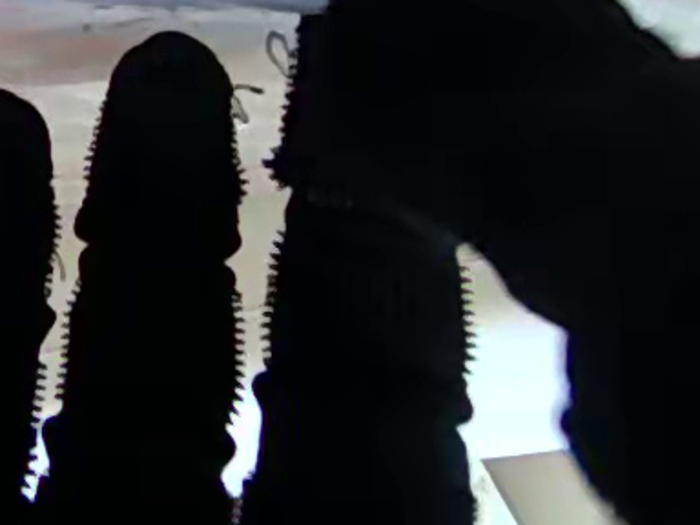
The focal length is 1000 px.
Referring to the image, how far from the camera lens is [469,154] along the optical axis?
0.245 feet

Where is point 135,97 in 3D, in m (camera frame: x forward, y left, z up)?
(0.121, 0.026, 0.020)

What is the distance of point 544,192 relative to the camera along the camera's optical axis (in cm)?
7.0

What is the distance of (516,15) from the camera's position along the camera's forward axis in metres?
0.078

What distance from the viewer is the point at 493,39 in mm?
78

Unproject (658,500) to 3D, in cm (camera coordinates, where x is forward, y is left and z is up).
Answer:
(6.6, -1.7, -1.3)

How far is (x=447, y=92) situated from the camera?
7.8 centimetres

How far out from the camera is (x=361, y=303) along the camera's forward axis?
0.374 feet

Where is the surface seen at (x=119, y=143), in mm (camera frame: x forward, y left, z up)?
(120, 28, 14)

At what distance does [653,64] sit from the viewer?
71 mm

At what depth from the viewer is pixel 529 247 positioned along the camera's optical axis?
0.072 m

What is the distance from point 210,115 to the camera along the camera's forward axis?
0.399 ft
